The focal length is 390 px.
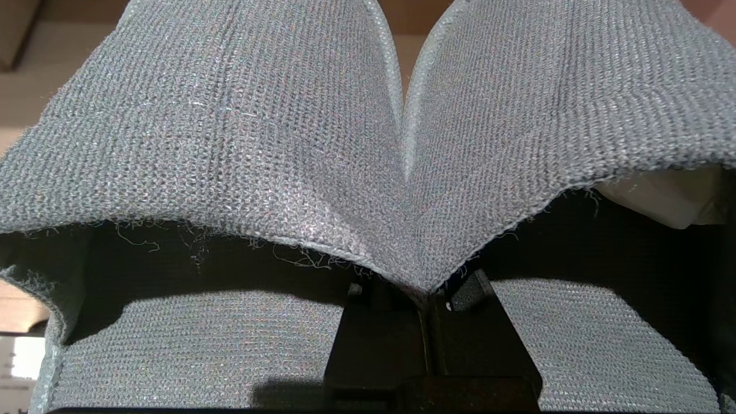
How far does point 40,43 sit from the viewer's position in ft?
2.665

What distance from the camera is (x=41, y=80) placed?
0.784 metres

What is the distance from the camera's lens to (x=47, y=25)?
827 millimetres

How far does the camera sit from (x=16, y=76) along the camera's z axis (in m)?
0.786
